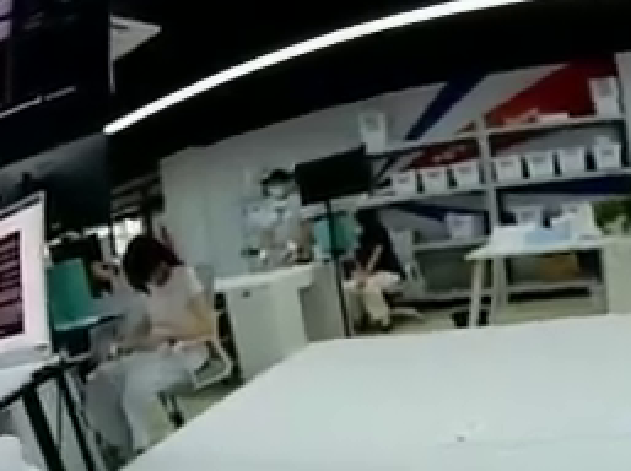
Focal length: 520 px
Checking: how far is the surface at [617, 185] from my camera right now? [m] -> 4.83 metres.
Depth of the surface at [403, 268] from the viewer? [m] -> Roughly 5.44 metres.
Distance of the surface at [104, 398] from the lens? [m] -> Close to 2.45 metres.
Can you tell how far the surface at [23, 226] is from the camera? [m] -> Approximately 0.74 metres.
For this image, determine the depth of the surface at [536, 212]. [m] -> Roughly 5.24 metres.
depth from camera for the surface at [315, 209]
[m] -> It's roughly 5.05 metres from the lens.
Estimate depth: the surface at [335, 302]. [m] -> Estimated at 4.47 metres.
